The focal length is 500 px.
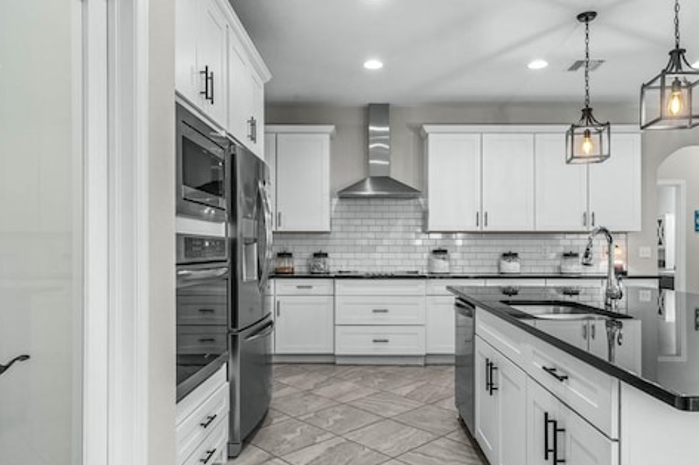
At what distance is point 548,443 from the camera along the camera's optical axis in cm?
163

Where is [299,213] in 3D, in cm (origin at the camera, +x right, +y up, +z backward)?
(-51, 19, -525)

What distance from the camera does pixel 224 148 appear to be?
2651 millimetres

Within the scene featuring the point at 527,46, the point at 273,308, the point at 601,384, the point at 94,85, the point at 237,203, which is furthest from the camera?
the point at 273,308

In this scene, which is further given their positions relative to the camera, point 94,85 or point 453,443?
point 453,443

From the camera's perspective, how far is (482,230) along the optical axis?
5.17 m

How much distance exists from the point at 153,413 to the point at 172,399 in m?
0.18

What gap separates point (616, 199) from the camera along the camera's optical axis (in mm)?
5099

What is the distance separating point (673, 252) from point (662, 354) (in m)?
8.07

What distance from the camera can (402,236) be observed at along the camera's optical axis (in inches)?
219

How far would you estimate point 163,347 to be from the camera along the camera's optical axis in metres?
1.80

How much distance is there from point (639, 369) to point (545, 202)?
4313mm

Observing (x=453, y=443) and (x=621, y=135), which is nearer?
(x=453, y=443)

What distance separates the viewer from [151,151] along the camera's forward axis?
1729mm

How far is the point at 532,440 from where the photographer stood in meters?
1.79

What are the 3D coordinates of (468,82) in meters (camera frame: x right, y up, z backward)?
(1.13, 1.42, -4.69)

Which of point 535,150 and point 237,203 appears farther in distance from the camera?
point 535,150

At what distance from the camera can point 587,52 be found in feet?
11.9

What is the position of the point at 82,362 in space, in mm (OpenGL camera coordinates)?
(-798, -389, -1519)

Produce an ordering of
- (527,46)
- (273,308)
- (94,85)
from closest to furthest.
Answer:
(94,85) → (527,46) → (273,308)

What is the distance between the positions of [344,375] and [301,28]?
293cm

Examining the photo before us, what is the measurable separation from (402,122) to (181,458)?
432 centimetres

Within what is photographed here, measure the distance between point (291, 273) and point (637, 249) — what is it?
3.82 metres
